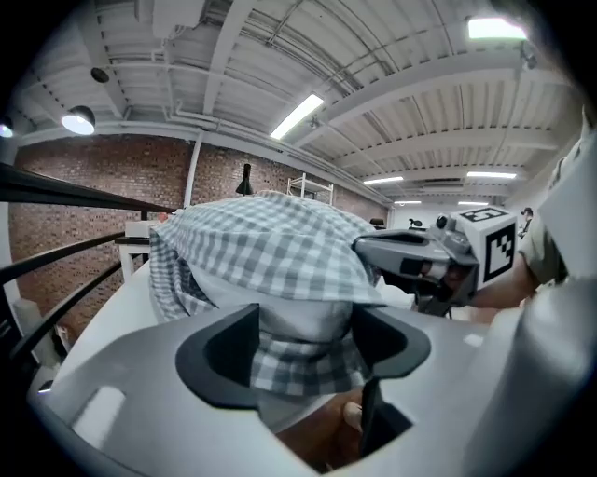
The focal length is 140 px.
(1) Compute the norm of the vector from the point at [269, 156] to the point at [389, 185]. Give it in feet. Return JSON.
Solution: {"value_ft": 13.7}
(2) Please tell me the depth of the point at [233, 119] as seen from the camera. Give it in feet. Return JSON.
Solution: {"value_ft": 7.4}
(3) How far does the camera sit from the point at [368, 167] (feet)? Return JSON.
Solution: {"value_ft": 12.6}
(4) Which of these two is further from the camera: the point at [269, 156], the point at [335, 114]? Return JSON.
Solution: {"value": "point at [269, 156]"}
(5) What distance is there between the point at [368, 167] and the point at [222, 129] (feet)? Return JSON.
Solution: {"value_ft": 13.0}
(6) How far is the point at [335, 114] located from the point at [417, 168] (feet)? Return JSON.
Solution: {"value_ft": 10.4}
